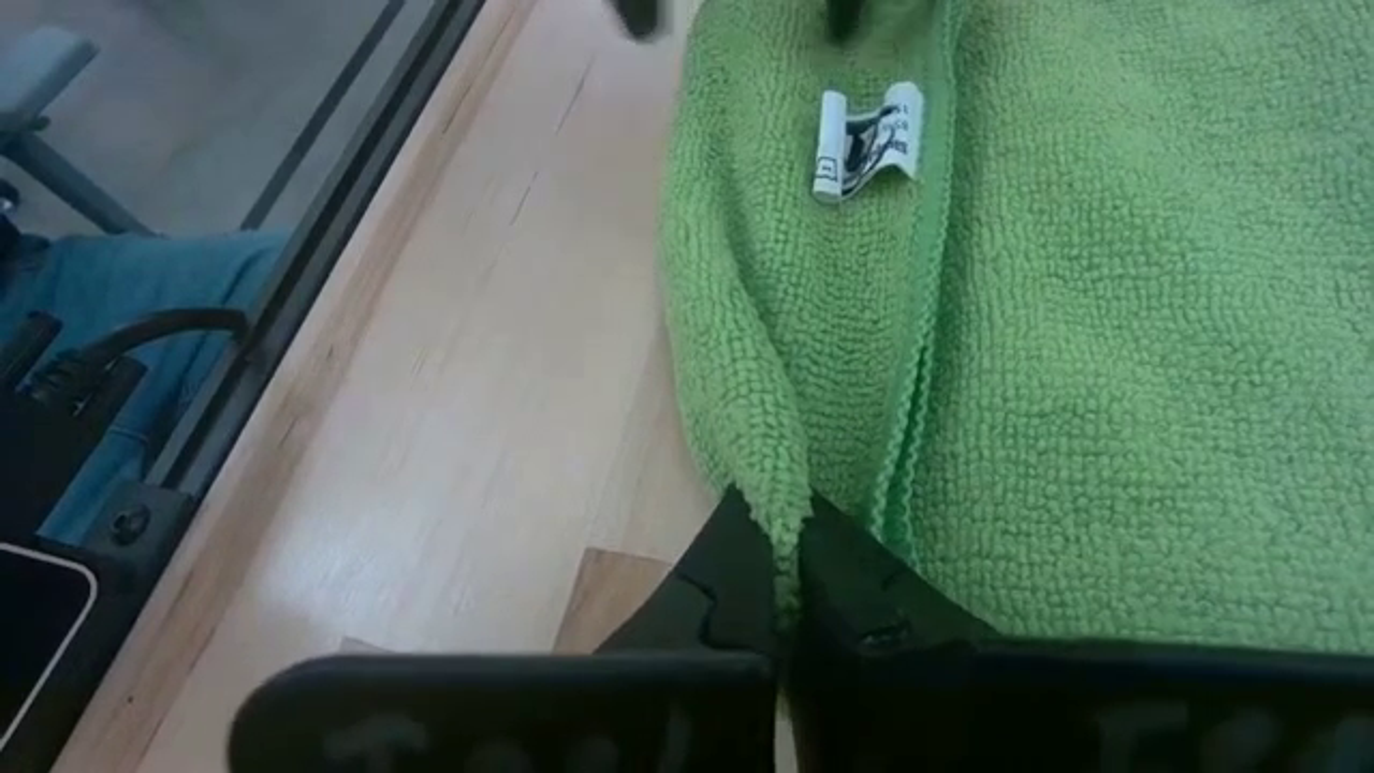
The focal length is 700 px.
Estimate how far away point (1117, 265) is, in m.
0.115
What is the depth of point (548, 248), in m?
0.167
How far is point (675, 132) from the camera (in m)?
0.150
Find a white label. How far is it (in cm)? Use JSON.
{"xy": [870, 140], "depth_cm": 13.7}
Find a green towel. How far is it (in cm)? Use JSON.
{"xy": [1033, 351], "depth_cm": 11.0}
